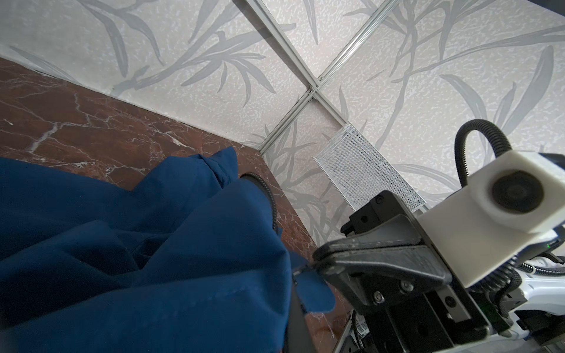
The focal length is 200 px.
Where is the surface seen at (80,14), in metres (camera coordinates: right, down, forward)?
(-0.396, -0.297, 0.389)

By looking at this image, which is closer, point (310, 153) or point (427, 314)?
point (427, 314)

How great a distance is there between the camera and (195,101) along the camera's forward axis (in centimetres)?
65.1

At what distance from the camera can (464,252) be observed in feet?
0.440

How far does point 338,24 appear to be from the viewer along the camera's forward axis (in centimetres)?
73.3

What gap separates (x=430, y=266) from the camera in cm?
12.3

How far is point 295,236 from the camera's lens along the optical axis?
2.270 feet

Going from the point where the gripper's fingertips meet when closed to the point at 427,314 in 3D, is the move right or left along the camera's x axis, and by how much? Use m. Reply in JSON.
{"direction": "right", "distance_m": 0.099}

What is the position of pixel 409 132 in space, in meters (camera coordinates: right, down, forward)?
(0.457, -0.144, 0.706)

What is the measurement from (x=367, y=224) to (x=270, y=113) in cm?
77.3

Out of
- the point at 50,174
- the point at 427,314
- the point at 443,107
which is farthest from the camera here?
the point at 443,107

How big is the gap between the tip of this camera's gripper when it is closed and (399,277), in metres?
0.078

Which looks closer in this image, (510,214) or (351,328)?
(510,214)

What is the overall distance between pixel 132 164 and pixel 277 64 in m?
0.562

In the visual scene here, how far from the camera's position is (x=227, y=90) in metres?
0.690

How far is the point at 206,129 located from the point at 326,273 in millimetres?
746

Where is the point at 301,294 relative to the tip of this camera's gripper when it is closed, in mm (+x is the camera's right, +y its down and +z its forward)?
(12, 15, 23)

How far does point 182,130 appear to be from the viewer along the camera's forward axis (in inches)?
23.66

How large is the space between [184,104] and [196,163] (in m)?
0.357

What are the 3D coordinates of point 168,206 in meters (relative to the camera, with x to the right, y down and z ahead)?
(-0.187, 0.048, 0.325)

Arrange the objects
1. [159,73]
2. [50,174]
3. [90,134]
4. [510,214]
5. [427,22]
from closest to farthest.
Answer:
1. [510,214]
2. [50,174]
3. [90,134]
4. [159,73]
5. [427,22]

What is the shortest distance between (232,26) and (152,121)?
1.081ft

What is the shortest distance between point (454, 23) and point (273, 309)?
0.988 m

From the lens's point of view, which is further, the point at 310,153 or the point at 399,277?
the point at 310,153

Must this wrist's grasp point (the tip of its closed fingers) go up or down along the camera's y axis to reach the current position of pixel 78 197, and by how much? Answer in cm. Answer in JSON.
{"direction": "up", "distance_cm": 2.2}

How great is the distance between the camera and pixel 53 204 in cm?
25.7

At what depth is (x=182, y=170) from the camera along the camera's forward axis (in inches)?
13.93
